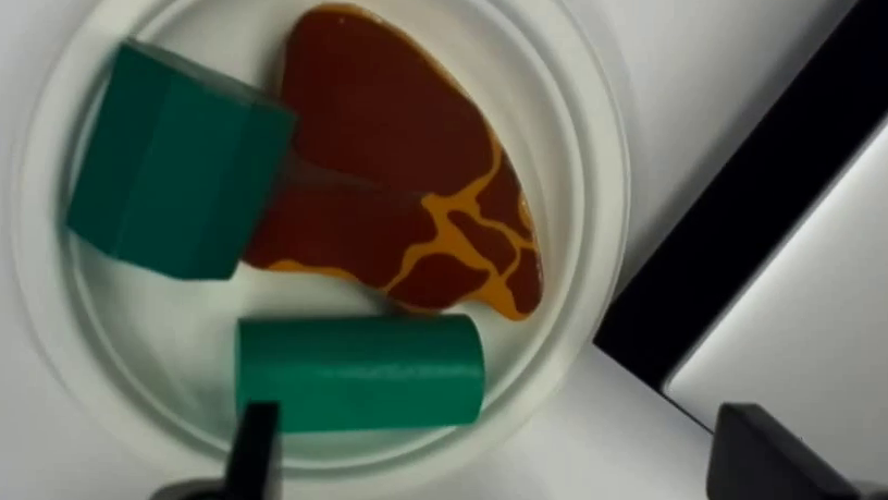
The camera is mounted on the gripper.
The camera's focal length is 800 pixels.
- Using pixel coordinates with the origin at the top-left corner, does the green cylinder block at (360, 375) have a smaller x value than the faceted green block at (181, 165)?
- No.
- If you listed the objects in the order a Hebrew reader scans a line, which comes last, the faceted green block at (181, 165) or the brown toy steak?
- The faceted green block.
